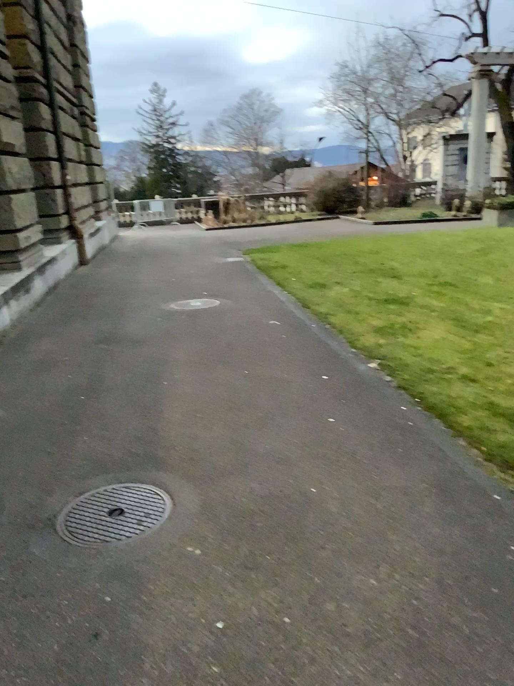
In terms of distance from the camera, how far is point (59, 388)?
4406 mm

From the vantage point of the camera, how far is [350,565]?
227 cm

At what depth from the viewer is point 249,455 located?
3.24 metres

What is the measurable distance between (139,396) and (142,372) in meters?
0.56

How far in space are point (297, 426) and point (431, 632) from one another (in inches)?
69.5

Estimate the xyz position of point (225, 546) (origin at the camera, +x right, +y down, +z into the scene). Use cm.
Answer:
(-13, 90, 244)

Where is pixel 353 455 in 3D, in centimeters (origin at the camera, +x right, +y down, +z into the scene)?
(54, 67, 318)

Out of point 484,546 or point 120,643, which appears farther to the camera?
point 484,546

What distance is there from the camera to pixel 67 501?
9.32 feet

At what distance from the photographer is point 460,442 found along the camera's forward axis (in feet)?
10.7

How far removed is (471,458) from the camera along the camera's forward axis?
307cm

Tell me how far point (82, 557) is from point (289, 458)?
1.23 metres

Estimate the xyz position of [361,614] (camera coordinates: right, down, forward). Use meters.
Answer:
(0.37, 0.98, 2.02)

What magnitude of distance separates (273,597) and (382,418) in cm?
177

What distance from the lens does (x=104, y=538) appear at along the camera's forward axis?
100 inches

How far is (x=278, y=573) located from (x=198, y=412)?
1741 millimetres

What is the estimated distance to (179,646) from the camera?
1916 mm

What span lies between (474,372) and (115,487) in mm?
2755

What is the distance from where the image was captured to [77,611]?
6.88 feet
